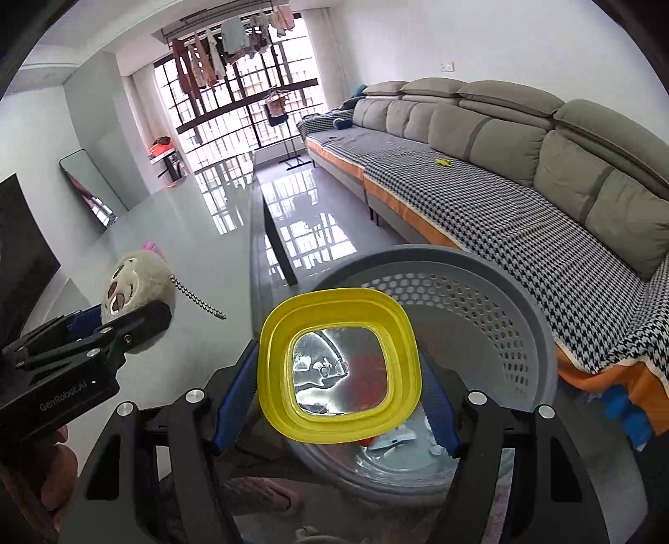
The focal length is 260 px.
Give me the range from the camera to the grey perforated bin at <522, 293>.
0.21 m
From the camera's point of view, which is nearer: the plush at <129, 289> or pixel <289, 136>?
the plush at <129, 289>
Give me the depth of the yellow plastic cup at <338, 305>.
0.13 m
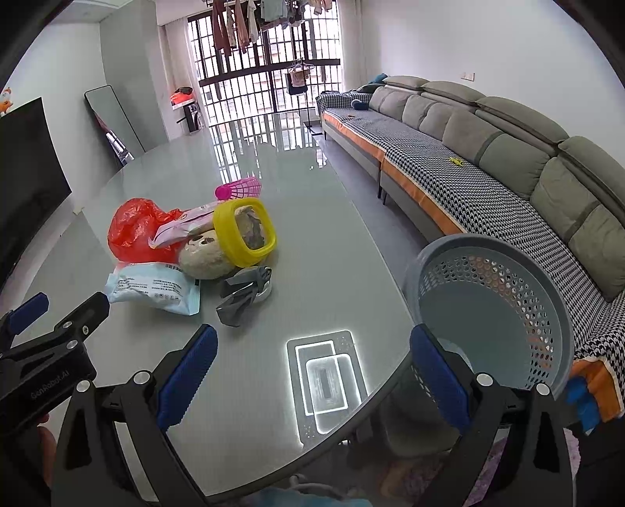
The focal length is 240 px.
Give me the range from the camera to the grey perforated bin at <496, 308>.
0.32 m
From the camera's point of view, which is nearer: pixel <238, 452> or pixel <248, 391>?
pixel <238, 452>
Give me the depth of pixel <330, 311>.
0.21 m
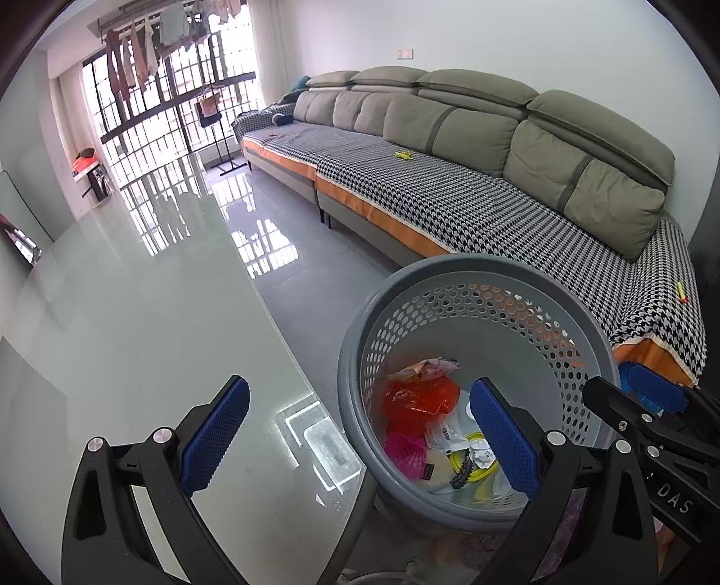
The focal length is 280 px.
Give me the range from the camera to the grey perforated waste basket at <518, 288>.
0.28 m
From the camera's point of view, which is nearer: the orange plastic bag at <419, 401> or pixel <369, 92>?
the orange plastic bag at <419, 401>
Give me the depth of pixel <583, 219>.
0.75 m
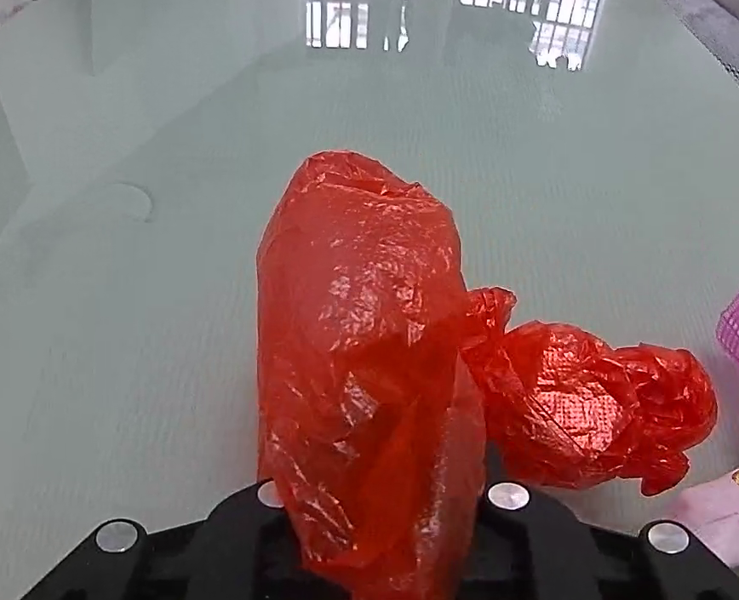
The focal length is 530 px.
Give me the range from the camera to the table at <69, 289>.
0.22 m
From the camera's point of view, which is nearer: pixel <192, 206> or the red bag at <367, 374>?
the red bag at <367, 374>
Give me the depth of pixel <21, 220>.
0.24 m
